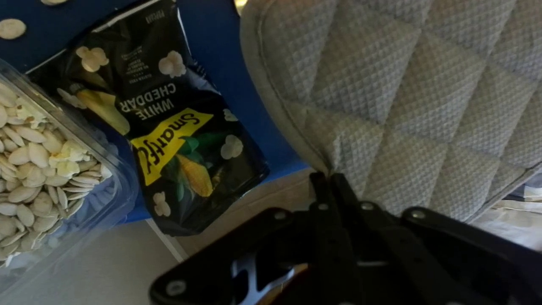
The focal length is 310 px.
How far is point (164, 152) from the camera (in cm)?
21.5
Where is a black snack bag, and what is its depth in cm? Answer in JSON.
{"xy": [127, 75], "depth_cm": 23.1}
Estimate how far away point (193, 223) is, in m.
0.218
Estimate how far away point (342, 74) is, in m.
0.156
